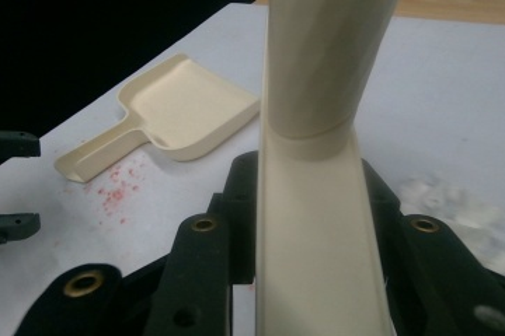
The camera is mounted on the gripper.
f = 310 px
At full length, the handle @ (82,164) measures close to 83 millimeters.
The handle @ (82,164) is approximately 30 millimeters in width.
